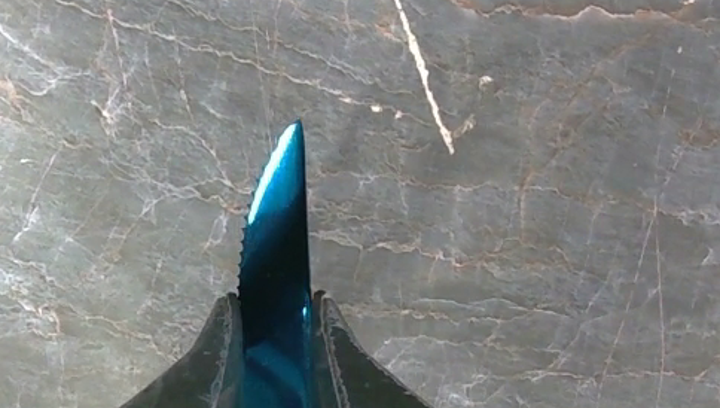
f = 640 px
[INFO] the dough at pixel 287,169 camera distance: Not in the image
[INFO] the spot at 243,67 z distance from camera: 18.3 centimeters
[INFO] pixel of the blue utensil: 274,328
